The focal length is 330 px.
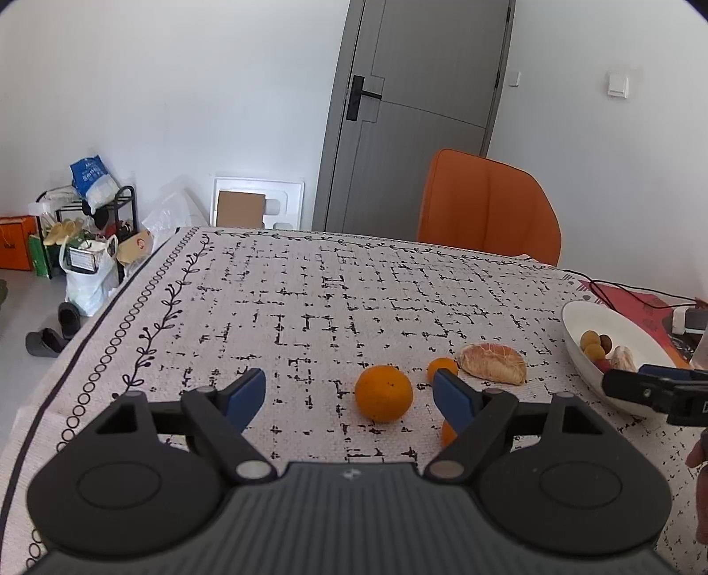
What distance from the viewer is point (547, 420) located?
2.83 inches

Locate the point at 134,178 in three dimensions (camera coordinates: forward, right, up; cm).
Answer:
(139.5, -115.4, 62.4)

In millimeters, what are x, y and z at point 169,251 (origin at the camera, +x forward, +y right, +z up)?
(361, -225, 54)

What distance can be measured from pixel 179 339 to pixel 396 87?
1595 millimetres

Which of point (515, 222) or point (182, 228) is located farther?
point (515, 222)

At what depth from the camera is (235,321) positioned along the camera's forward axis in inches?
10.82

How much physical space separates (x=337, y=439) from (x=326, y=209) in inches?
61.59

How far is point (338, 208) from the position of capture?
1.67 meters

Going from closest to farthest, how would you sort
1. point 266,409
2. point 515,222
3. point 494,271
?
point 266,409, point 494,271, point 515,222

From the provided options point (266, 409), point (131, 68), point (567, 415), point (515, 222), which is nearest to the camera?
point (567, 415)

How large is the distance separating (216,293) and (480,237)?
0.71 metres

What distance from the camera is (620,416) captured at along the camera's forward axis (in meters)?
0.23

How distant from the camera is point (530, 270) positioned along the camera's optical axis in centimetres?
52.0

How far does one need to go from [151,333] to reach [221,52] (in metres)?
1.58

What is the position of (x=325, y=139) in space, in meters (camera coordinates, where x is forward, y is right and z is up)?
(1.477, -0.125, 0.755)

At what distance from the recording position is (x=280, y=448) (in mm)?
180

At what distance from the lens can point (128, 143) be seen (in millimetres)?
1292

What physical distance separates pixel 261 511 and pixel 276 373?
18.8 centimetres

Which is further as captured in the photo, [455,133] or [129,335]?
[455,133]

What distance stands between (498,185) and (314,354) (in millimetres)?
770

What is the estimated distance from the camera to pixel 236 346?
0.809ft

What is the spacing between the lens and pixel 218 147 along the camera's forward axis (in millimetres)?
1419

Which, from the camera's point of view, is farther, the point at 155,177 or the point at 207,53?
the point at 155,177
